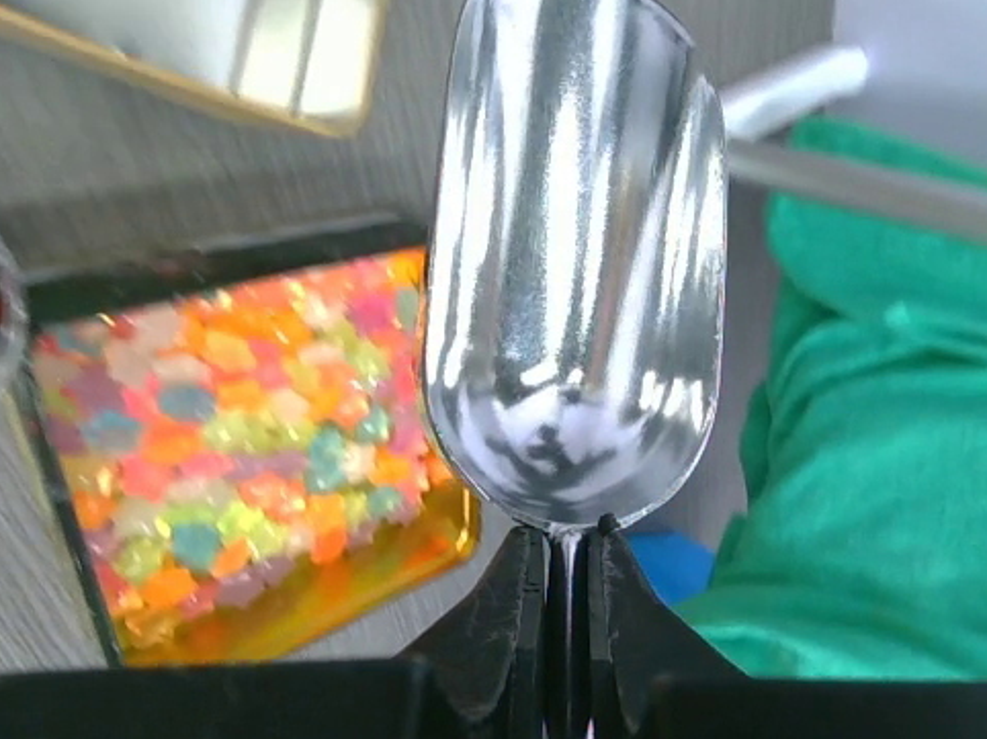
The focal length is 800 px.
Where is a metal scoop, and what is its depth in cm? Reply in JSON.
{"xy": [576, 250], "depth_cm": 12.9}
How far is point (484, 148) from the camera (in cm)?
12.6
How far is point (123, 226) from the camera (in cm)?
28.4
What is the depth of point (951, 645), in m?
0.353
